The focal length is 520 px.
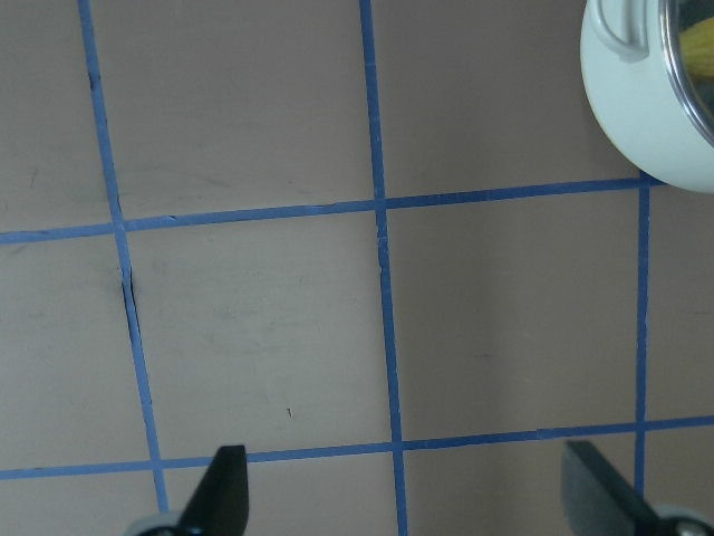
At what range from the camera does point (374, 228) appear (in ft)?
1.555

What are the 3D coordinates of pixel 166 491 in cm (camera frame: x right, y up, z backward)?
(-19.7, -22.6, -51.9)

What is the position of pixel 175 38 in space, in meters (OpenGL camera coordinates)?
(-0.161, 0.198, -0.445)

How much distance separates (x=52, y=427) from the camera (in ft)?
1.662

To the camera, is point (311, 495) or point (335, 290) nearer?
point (335, 290)

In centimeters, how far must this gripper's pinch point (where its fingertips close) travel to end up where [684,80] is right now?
30.6

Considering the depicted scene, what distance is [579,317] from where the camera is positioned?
0.488 m

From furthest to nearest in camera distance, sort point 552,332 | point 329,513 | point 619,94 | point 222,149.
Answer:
point 329,513, point 552,332, point 222,149, point 619,94

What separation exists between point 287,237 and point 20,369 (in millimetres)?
290

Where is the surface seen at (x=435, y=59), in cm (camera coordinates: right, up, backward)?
(6.4, 18.0, -44.9)

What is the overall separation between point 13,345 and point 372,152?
1.270 feet

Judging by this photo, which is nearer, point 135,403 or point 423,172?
point 423,172

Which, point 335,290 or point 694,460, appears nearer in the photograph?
point 335,290

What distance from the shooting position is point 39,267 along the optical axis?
479 millimetres

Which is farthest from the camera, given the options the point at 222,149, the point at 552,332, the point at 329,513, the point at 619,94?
the point at 329,513

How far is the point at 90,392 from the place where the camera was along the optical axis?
500mm

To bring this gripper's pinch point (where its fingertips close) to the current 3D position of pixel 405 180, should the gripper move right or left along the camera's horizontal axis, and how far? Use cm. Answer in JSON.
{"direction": "right", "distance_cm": 2.7}

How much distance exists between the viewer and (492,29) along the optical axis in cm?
44.5

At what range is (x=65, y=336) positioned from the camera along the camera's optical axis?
49.1 cm

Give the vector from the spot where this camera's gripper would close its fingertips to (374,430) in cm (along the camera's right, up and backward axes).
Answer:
(0.0, -10.2, -34.7)

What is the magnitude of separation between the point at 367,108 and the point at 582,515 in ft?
1.266

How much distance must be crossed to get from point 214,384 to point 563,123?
0.404 m

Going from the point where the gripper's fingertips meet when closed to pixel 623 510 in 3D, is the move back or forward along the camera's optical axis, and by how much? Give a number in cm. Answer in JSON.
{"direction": "back", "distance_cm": 5.0}

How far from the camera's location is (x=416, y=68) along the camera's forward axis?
450 mm

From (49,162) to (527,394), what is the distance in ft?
1.621

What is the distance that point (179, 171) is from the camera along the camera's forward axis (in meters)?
0.465

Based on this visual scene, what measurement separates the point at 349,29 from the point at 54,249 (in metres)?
0.334
